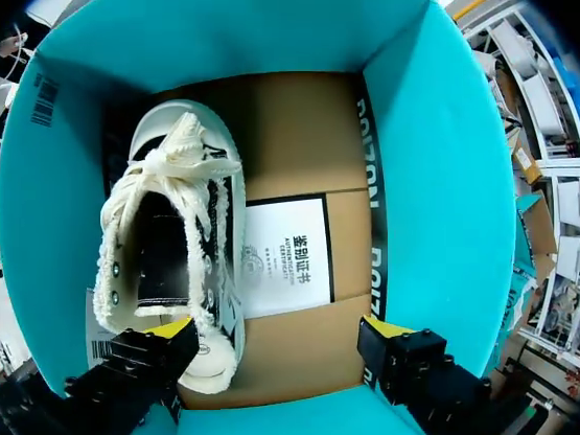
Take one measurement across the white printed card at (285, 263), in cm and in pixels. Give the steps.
Physical span ≈ 11.4 cm
Endpoints: (281, 198), (289, 310)
Span in pixels = √((289 - 281)² + (310 - 198)²) = 112 px
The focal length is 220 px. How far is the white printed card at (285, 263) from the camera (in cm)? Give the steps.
Distance from the camera = focal length · physical span / span in pixels = 220 · 11.4 / 112 = 22.4 cm
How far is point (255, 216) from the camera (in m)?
0.208
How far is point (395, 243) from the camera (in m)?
0.179
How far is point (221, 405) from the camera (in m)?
0.228
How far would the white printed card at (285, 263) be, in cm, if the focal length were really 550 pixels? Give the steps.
Distance from the camera = focal length · physical span / span in pixels = 550 · 11.4 / 112 = 56.0 cm
